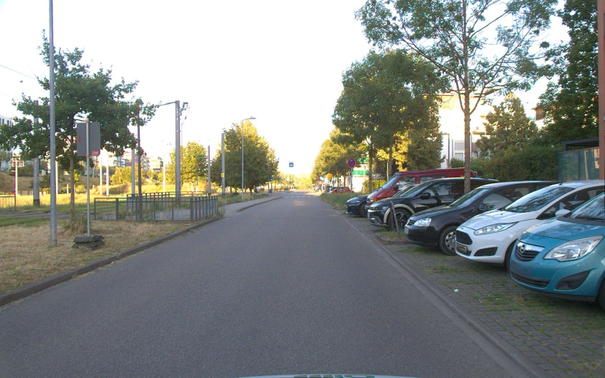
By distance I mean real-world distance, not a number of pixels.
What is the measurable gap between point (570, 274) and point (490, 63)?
878 cm

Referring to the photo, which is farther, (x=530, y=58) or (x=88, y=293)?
(x=530, y=58)

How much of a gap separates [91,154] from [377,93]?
1755cm

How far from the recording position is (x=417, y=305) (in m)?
6.62

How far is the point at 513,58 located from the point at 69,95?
40.3 ft

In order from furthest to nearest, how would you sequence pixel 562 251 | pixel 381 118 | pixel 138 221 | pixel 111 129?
pixel 381 118, pixel 138 221, pixel 111 129, pixel 562 251

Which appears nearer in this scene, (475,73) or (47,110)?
(47,110)

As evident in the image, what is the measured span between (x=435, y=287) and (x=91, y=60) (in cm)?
1185

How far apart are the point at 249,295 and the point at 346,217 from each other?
17105 mm

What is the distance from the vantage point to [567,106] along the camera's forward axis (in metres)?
23.9

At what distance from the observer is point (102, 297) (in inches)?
283

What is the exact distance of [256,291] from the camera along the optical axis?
722 centimetres

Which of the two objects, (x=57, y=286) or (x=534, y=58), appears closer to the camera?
(x=57, y=286)

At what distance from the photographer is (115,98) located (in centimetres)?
1529

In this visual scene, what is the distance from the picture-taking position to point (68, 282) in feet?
28.1

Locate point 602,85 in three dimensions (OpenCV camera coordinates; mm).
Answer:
(9889, -3193, 17023)

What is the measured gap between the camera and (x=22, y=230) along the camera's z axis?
1518 cm

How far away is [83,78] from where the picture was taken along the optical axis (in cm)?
1471

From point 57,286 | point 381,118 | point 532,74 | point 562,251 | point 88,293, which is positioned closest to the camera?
point 562,251

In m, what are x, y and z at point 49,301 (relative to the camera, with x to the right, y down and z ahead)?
(-3.54, 1.52, 6.99)

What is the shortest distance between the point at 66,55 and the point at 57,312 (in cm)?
1009

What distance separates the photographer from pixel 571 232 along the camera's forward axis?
6108 millimetres

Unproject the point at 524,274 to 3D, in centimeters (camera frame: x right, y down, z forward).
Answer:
(276, 108, 649)
